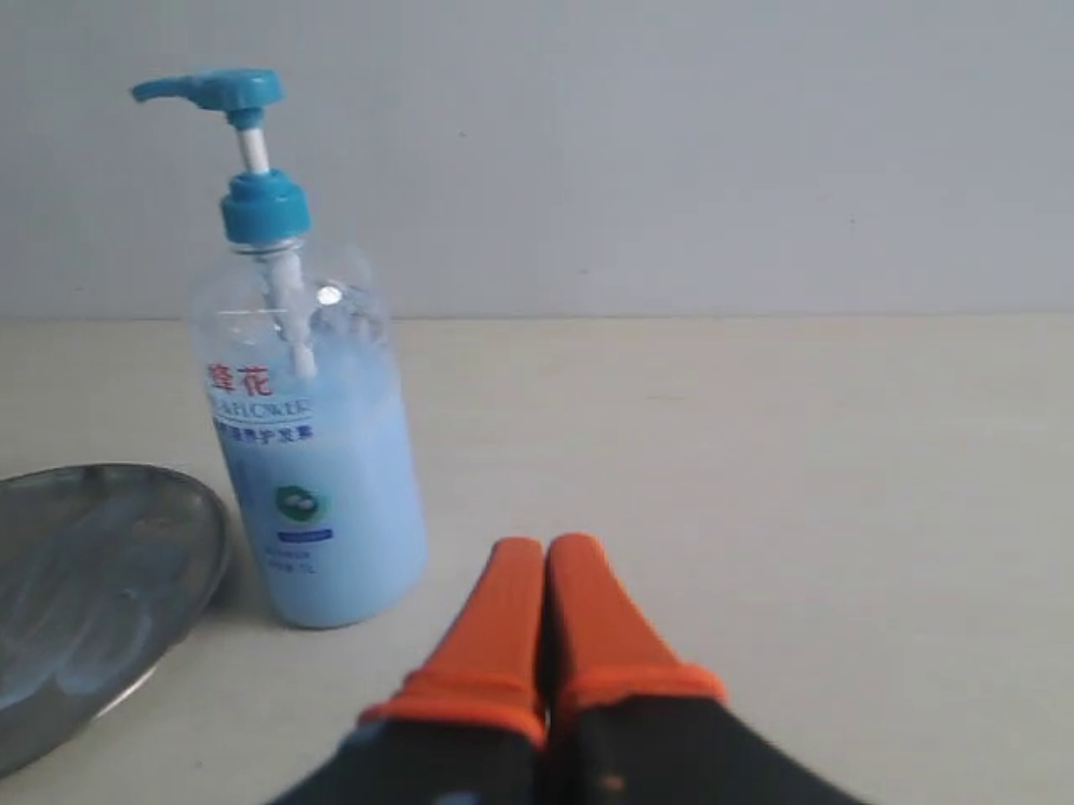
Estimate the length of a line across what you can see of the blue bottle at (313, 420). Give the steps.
Actual span ~ 25.7 cm
Endpoints: (226, 69), (363, 619)
Span in pixels = sqrt((363 - 226)**2 + (619 - 69)**2) = 567 px
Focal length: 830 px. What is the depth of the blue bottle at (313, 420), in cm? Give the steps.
Depth = focal length * actual span / span in pixels = 830 * 25.7 / 567 = 37.6 cm
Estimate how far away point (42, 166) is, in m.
0.75
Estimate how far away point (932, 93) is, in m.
0.57
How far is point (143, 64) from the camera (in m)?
0.68
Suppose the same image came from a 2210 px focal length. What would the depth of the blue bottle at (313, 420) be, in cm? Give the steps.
Depth = focal length * actual span / span in pixels = 2210 * 25.7 / 567 = 100.2 cm
